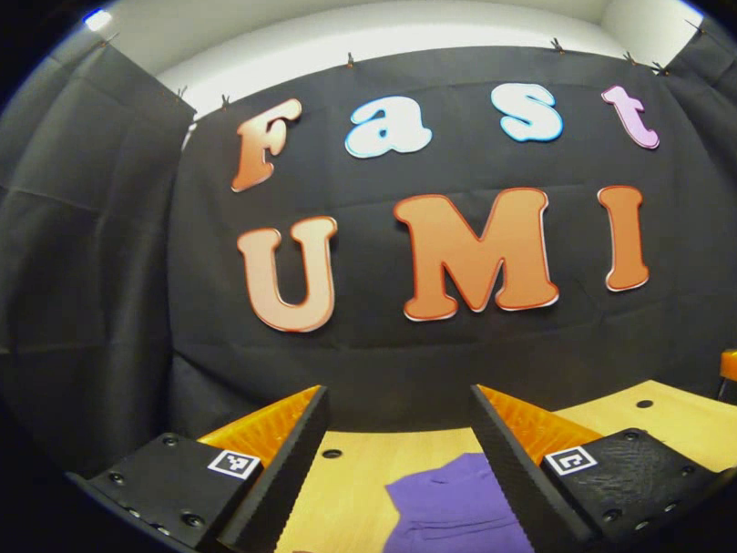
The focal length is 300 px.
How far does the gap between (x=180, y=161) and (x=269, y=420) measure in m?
1.212

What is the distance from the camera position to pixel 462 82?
0.660m

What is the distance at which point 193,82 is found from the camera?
97.5 cm

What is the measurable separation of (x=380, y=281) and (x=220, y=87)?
49.27 inches

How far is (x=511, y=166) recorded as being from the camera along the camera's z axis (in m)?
0.622

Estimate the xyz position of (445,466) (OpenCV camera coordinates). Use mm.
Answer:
(161, 499, 515)

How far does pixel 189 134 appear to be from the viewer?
0.913 meters

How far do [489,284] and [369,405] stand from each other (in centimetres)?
48.9

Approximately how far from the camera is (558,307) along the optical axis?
1.964ft

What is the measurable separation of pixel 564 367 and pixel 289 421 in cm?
76.8

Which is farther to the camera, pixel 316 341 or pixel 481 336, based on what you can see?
pixel 316 341

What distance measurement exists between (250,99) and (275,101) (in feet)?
0.474

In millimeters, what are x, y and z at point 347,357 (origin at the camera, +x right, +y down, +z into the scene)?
(-57, 239, 728)

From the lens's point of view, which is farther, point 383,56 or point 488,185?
point 383,56

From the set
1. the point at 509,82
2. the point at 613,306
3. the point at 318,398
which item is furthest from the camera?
the point at 509,82

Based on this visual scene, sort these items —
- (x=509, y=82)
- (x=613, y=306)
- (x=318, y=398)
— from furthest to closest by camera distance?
(x=509, y=82) → (x=613, y=306) → (x=318, y=398)

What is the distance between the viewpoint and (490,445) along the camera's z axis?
9.4cm

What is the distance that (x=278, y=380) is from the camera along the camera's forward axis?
2.564 feet

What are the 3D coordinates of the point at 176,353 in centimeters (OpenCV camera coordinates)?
(-69.3, 31.6, 84.3)

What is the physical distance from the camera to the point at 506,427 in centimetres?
8.8

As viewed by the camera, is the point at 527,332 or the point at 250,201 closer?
the point at 527,332

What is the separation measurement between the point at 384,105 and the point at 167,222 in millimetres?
863

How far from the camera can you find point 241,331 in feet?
2.634
